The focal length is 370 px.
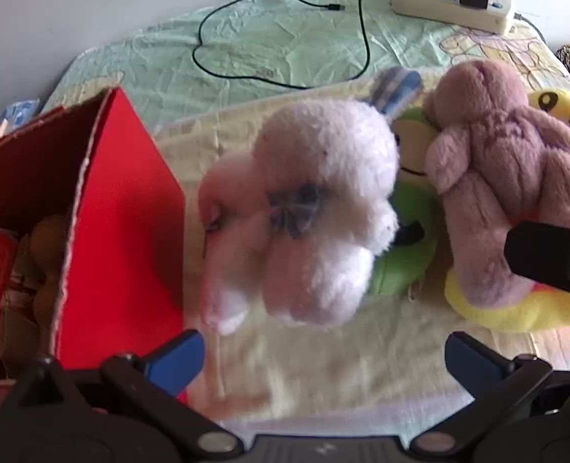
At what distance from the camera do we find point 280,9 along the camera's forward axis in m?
0.495

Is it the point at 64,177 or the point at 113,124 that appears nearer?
the point at 113,124

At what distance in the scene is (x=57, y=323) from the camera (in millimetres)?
125

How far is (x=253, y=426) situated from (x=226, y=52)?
43.8 centimetres

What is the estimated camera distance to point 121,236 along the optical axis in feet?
0.638

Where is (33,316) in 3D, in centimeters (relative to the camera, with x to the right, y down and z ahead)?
(-21.4, 6.8, 25.3)

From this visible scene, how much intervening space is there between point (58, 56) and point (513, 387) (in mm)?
819

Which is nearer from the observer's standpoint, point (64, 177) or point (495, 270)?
point (495, 270)

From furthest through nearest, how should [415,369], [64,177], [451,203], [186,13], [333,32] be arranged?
[186,13], [333,32], [64,177], [415,369], [451,203]

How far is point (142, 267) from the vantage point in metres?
0.212

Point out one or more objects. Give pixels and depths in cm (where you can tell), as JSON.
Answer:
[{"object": "open red cardboard box", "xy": [117, 221], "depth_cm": 19.1}, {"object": "white power strip", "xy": [451, 2], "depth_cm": 38.0}, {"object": "green plush", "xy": [411, 221], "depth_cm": 20.1}, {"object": "white fluffy plush", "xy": [311, 216], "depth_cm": 17.3}, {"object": "looping black cable", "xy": [276, 42]}, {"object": "purple bear", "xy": [506, 176], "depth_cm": 16.7}]

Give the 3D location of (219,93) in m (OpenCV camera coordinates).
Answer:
(-0.077, -0.158, 0.402)

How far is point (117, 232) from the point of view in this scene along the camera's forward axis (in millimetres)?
190

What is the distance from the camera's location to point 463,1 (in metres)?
0.365

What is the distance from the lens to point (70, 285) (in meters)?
0.138

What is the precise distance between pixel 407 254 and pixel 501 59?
0.320 m

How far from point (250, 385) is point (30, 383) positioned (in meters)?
0.170

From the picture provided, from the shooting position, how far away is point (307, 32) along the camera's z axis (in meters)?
0.441
